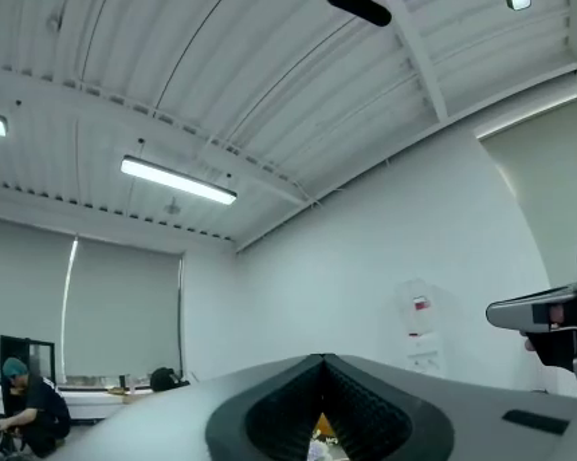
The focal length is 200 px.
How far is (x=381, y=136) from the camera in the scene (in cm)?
208.8

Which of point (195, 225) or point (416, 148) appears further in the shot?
point (195, 225)

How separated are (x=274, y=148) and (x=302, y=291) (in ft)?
5.926

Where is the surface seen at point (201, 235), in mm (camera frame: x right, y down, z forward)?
(-1594, 68, 3670)

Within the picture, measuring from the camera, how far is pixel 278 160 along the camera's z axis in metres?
2.374

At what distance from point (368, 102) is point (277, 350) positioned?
3.362 meters

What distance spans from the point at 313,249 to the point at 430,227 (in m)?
1.438

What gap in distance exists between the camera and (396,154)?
2.011 metres

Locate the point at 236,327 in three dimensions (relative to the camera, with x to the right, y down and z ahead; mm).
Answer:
(-967, 1726, 3395)

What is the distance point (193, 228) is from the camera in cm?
350.9

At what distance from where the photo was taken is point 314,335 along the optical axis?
7.570 ft

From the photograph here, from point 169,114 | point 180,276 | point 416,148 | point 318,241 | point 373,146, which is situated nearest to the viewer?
point 169,114

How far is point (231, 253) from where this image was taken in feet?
12.767

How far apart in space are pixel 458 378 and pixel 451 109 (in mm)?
2552

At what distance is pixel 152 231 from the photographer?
311.4 cm

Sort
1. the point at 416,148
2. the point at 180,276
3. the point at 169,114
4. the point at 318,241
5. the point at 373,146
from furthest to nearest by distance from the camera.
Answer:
the point at 180,276, the point at 318,241, the point at 373,146, the point at 416,148, the point at 169,114

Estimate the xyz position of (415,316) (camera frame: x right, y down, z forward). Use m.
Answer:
(0.996, 0.679, 1.320)

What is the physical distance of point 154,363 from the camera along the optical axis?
2.470m

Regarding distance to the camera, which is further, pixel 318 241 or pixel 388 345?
pixel 318 241

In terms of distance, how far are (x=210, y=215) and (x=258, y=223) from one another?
0.808 metres

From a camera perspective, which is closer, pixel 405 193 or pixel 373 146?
pixel 405 193

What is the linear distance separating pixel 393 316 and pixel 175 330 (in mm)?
3216

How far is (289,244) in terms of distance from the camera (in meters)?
2.970
